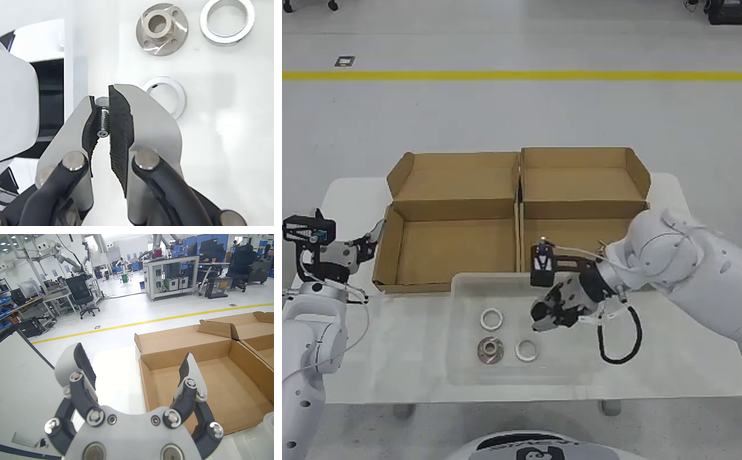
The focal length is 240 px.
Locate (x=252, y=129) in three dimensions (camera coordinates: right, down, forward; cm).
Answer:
(10.9, 1.6, 23.6)

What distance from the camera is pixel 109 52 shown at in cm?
28.2

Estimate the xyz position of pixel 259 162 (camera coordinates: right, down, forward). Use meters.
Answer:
(0.115, 0.048, 0.235)

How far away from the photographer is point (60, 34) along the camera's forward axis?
73.1cm

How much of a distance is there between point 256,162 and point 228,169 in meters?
0.027

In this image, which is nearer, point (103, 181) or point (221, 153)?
point (221, 153)

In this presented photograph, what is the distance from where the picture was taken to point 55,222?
6.9cm

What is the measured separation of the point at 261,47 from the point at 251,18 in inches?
1.18

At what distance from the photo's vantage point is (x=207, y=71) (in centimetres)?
25.0

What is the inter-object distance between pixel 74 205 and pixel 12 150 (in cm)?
30.6

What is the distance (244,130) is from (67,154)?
7.81 inches

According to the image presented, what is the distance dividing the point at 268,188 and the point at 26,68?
0.360 meters

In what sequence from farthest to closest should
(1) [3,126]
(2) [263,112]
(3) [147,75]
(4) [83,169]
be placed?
1. (1) [3,126]
2. (3) [147,75]
3. (2) [263,112]
4. (4) [83,169]

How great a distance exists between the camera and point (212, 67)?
248 mm

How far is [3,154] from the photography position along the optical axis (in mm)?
328

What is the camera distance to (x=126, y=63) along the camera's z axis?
281mm

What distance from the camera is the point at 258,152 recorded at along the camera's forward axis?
0.235m

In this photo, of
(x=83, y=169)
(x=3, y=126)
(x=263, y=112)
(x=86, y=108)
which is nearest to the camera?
(x=83, y=169)

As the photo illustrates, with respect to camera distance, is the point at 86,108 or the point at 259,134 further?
the point at 259,134

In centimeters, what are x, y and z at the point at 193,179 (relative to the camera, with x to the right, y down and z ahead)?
(5.6, 7.0, 25.7)

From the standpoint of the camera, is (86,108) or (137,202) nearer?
(137,202)

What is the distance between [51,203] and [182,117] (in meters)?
0.203

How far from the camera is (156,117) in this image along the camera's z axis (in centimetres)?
10.2
